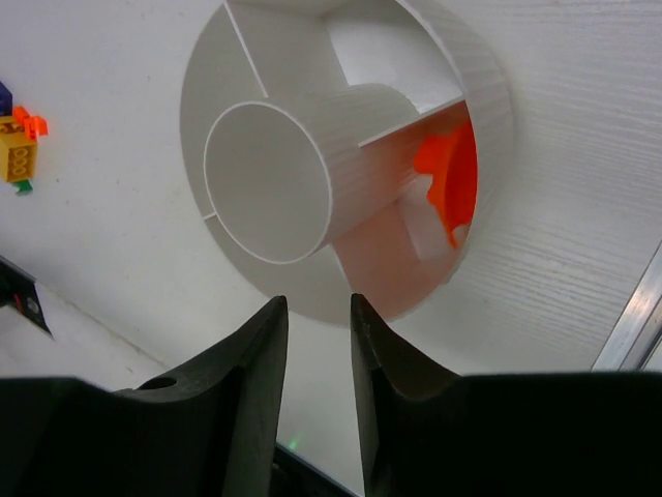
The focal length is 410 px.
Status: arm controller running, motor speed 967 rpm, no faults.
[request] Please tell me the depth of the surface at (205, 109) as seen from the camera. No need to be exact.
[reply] around 200 millimetres
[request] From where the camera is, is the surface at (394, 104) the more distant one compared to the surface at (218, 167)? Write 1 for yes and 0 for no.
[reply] 1
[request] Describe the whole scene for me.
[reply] A round white container with a central tube and thin dividing walls sits on a pale surface, with an orange object in one of its compartments. A few colourful toy-like bricks are at the left edge. Two dark gripper fingers reach in from the bottom, and a shiny metal strip runs along the right.
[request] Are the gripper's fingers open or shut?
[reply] Partly open
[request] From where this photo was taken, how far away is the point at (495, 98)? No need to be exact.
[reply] around 180 millimetres
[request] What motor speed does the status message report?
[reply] 967 rpm
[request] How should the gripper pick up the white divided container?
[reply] Pinch a thin wall gently
